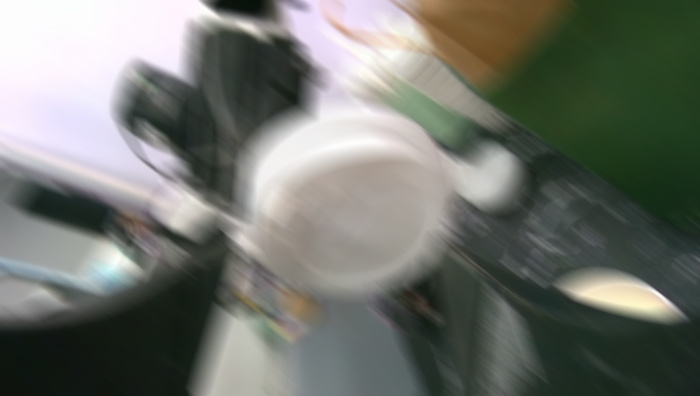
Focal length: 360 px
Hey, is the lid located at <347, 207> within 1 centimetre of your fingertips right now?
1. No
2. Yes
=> 1. No
